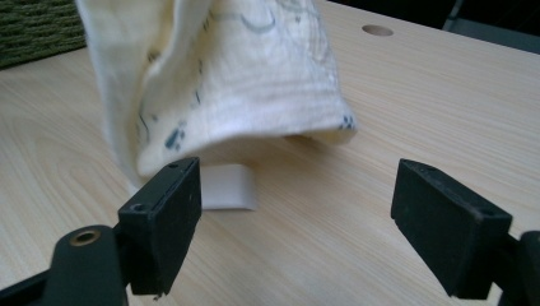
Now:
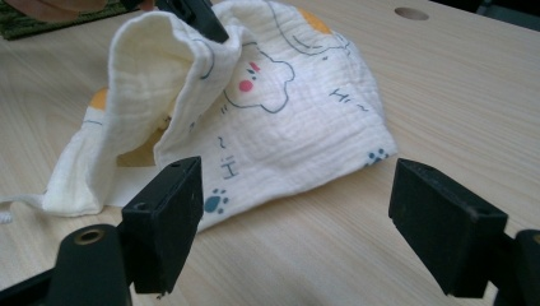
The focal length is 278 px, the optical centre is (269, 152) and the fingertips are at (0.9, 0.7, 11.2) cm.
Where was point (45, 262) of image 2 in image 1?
[35, 267]
